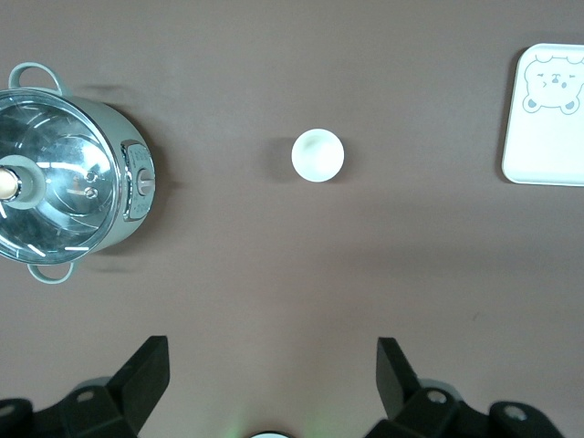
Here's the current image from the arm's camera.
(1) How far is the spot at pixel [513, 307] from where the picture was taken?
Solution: 64.8 centimetres
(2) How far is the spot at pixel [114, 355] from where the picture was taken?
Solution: 67.4 centimetres
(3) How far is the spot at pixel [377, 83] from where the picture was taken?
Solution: 57.9 centimetres
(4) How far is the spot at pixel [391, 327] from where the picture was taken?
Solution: 65.7 centimetres
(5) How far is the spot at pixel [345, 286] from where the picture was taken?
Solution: 64.4 centimetres
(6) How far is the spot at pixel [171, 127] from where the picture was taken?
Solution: 59.5 centimetres
